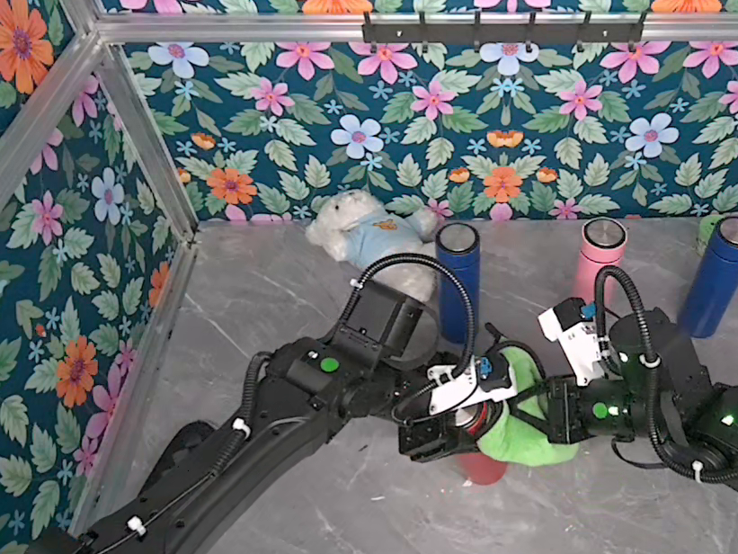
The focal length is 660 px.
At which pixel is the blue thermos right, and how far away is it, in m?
(718, 275), 0.965 m
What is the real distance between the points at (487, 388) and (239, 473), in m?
0.261
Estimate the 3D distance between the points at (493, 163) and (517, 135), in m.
0.070
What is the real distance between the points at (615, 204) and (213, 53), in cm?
73.3
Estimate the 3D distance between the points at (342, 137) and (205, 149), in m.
0.243
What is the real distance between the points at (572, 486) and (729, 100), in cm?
66.2
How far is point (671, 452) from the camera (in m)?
0.575
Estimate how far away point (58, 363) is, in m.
0.910
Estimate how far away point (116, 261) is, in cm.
105.2
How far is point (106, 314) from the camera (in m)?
1.028
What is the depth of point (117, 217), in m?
1.061
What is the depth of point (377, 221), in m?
1.113
